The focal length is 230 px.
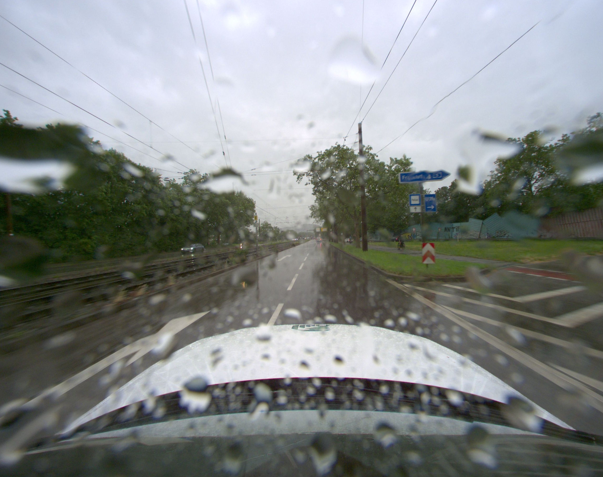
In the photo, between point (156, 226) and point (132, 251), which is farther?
point (156, 226)

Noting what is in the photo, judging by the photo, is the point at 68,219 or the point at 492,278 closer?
the point at 492,278

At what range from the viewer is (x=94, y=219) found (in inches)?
1107

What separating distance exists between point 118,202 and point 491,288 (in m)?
41.6

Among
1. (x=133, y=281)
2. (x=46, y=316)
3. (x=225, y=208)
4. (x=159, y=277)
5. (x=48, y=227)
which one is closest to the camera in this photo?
(x=46, y=316)

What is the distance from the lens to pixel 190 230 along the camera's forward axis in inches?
1888

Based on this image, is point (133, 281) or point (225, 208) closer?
point (133, 281)

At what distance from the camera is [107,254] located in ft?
97.6

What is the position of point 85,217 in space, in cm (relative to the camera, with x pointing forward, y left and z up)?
(2761, 2504, 242)

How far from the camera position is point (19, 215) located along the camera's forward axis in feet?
74.5

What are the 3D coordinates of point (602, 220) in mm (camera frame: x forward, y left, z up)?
(30855, -41702, 2422)

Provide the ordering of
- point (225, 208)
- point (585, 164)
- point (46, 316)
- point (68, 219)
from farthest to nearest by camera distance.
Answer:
point (225, 208)
point (585, 164)
point (68, 219)
point (46, 316)

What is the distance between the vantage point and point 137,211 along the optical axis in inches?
1334

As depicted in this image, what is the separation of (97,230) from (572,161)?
66.1m

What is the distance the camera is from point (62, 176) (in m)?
27.1

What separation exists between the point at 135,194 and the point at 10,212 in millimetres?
20080

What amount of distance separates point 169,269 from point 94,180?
26.6m

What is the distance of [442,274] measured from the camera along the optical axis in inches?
302

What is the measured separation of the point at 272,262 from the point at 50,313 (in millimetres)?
14206

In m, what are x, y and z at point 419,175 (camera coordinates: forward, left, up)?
(11.49, -5.99, 3.12)

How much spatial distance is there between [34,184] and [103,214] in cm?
663

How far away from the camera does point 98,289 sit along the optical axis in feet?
26.3

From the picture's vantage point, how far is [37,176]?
84.8 ft
